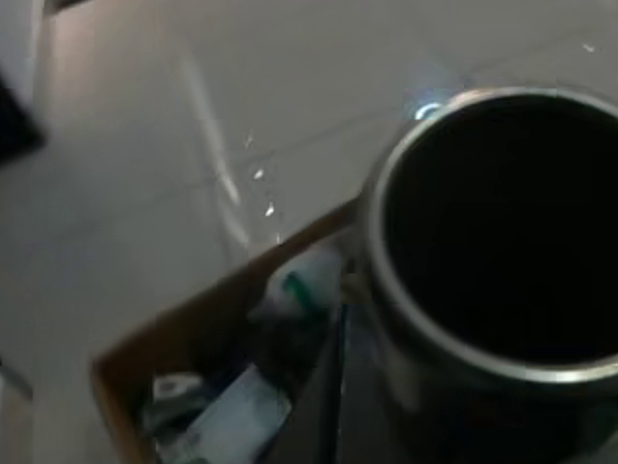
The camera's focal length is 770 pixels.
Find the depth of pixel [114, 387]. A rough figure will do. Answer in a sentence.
The z-distance from the camera to pixel [114, 387] is 1065 mm.

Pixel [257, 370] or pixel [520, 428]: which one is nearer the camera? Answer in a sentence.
Between pixel [257, 370] and pixel [520, 428], the lens is nearest to pixel [520, 428].

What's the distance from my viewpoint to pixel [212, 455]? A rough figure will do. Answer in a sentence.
Pixel [212, 455] is at a depth of 958 mm.

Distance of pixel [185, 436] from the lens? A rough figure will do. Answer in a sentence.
The camera is separated from pixel [185, 436] by 1007 mm.

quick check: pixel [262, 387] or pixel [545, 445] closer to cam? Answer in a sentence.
Measured from the camera, the closer of pixel [262, 387] and pixel [545, 445] is pixel [545, 445].

